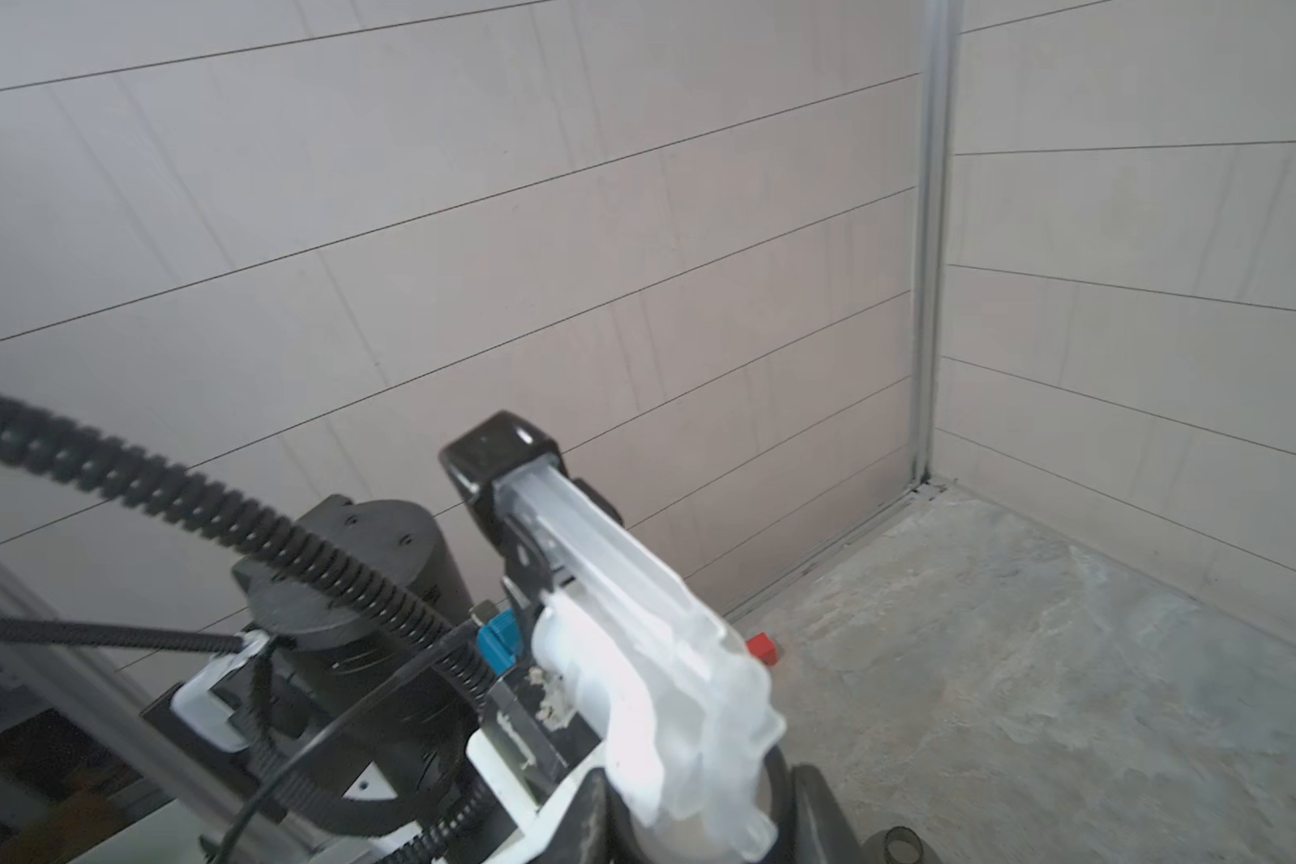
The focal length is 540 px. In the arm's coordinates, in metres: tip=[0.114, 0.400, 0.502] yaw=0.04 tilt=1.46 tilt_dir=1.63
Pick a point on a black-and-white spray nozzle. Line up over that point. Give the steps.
Black-and-white spray nozzle: pixel (643, 655)
Spot straight below the gripper: (701, 793)
Offset right in the picture ≈ -0.003 m
Offset up in the picture ≈ 0.003 m
Picture right, in the arm's axes = (cos(yaw), sin(yaw)) = (cos(0.04), sin(0.04)) = (0.999, 0.040)
Picture up, in the arm's axes = (-sin(yaw), cos(yaw)) = (-0.040, 0.999)
Move = offset right · picture right + offset up · picture up = -0.003 · (0.999, 0.040) + 0.003 · (-0.040, 0.999) = (-0.003, 0.003) m
Goal = tip + move = (0.114, 0.400) + (-0.003, 0.003) = (0.111, 0.403) m
Length of the move = √((-0.003)² + 0.003²) = 0.004 m
Already lined up (within 0.02 m)? 0.004 < 0.02, so yes
